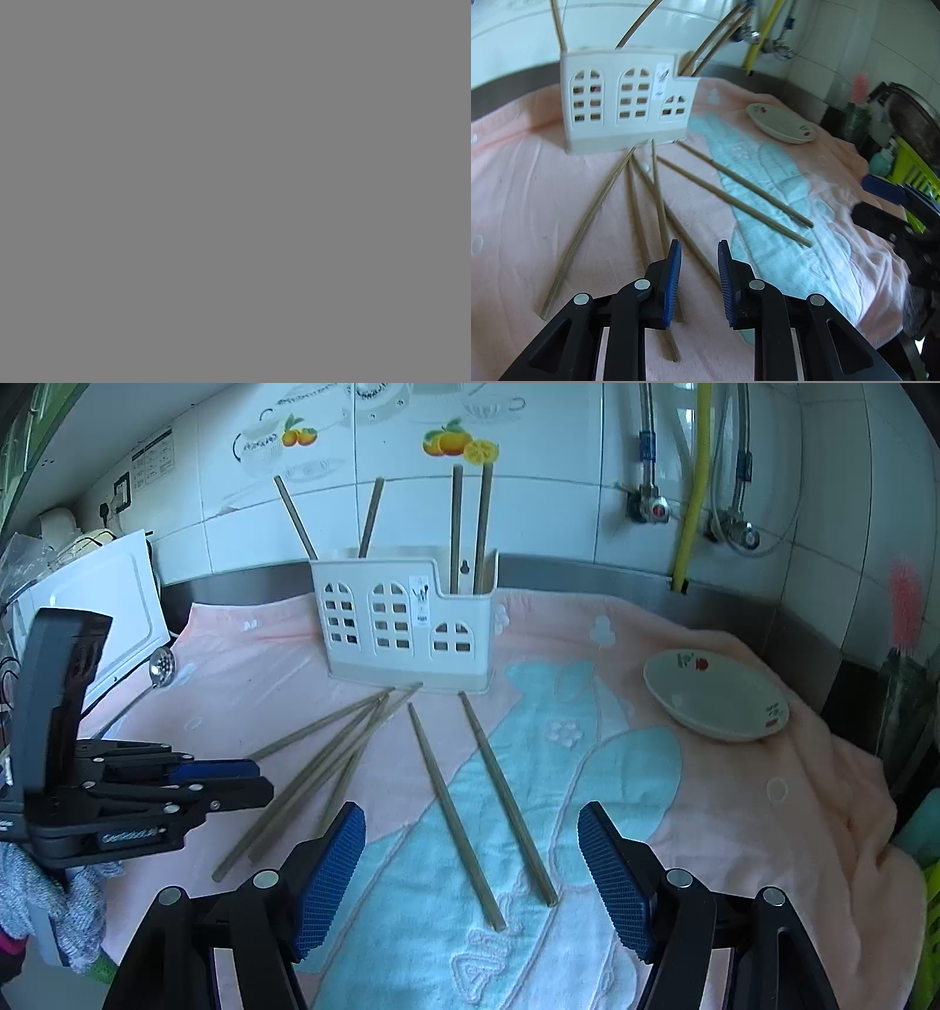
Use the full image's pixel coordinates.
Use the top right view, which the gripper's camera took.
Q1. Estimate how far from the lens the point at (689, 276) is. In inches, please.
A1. 6.3 in

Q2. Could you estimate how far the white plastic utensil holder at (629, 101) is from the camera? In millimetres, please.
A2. 225 mm

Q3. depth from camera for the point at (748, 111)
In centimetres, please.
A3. 44.3 cm

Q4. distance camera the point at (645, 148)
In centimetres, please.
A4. 27.9 cm

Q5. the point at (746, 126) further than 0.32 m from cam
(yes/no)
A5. Yes

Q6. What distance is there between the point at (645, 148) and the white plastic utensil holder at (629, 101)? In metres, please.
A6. 0.075 m

